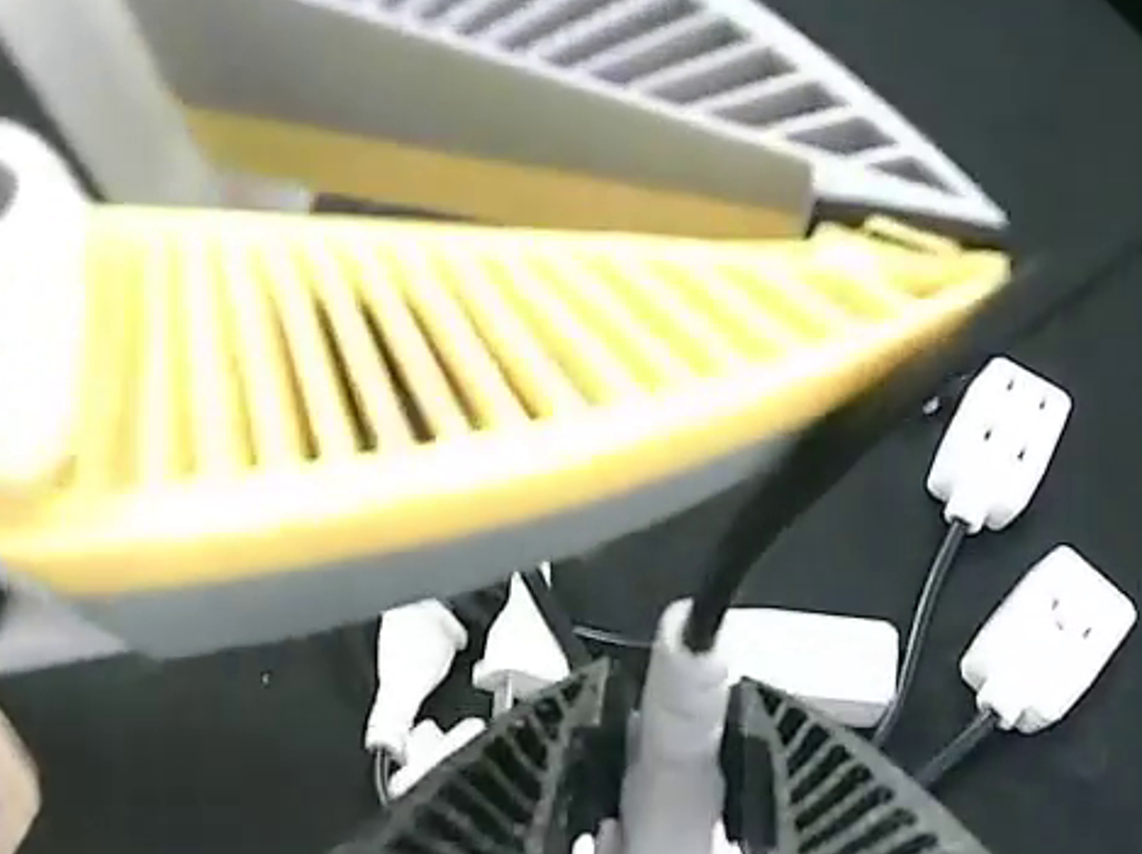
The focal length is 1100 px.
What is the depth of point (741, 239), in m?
0.098
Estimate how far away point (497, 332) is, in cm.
7.3
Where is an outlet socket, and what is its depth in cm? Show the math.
Position in the image: (997, 444)
Opposite edges: (947, 426), (1043, 474)
Apparent span = √((1043 − 947)² + (474 − 426)²) = 107 px
Real span ≈ 3.2 cm
Distance = focal length × real span ÷ apparent span = 1100 × 3.2 ÷ 107 = 32.9 cm
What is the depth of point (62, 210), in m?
0.065
